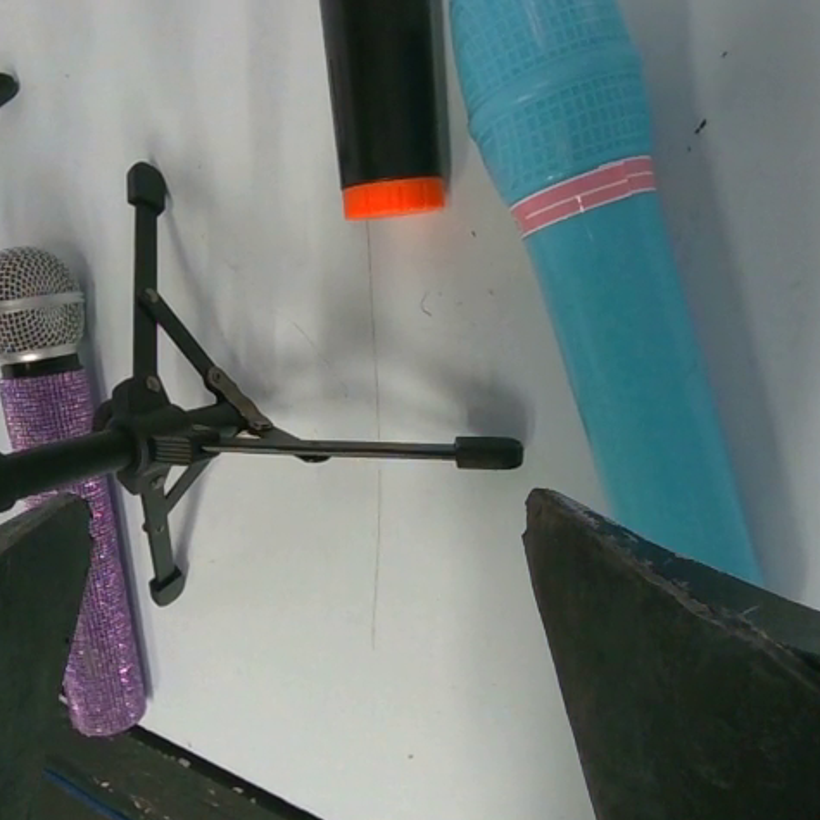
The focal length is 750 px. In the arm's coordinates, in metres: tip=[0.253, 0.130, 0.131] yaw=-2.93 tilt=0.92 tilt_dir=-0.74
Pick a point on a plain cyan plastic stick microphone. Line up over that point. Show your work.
Plain cyan plastic stick microphone: at (544, 50)
Where the gripper would land: (527, 419)
Offset right in the image: about 0.015 m
Offset up in the image: about 0.100 m
Image right, in the arm's axes = (cos(yaw), sin(yaw)) = (cos(-2.93), sin(-2.93)) = (-0.978, -0.210)
Image up, in the arm's axes = (-sin(yaw), cos(yaw)) = (0.210, -0.978)
Move = offset right * image right + offset up * image up = 0.015 * (-0.978, -0.210) + 0.100 * (0.210, -0.978) = (0.006, -0.101) m
New position = tip + move = (0.253, 0.130) + (0.006, -0.101) = (0.259, 0.029) m
Distance to move = sqrt(0.006^2 + (-0.101)^2) = 0.101 m
Lined up already (within 0.02 m)? 0.101 >= 0.02, so no
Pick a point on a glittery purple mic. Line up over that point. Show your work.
Glittery purple mic: at (47, 401)
Where the gripper would land: (527, 419)
Offset right in the image: about -0.217 m
Offset up in the image: about -0.012 m (measured in the arm's xy plane; from this camera angle, the point appears above the landing spot)
Image right, in the arm's axes = (cos(yaw), sin(yaw)) = (cos(-2.93), sin(-2.93)) = (-0.978, -0.210)
Image up, in the arm's axes = (-sin(yaw), cos(yaw)) = (0.210, -0.978)
Move = offset right * image right + offset up * image up = -0.217 * (-0.978, -0.210) + (-0.012) * (0.210, -0.978) = (0.210, 0.057) m
New position = tip + move = (0.253, 0.130) + (0.210, 0.057) = (0.463, 0.187) m
Distance to move = sqrt(0.210^2 + 0.057^2) = 0.218 m
Lined up already (within 0.02 m)? 0.218 >= 0.02, so no
